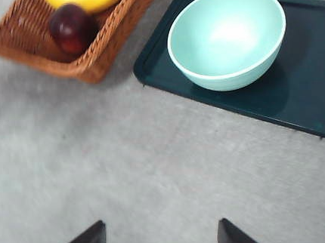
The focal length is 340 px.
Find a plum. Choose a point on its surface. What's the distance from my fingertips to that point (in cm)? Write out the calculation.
Where the fingertips would meet: pixel (163, 231), depth ≈ 12.3 cm
Plum: pixel (72, 29), depth ≈ 43.9 cm
Forward = object depth − fingertip depth = 43.9 − 12.3 = 31.6 cm
Right of the fingertips ≈ -11.4 cm
Down from the fingertips ≈ -18.4 cm
Distance = √(forward² + right² + down²) = √(31.6² + (-11.4)² + (-18.4)²) = 38.3 cm
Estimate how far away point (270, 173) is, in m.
0.335
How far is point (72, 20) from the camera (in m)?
0.438
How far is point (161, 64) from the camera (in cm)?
43.9
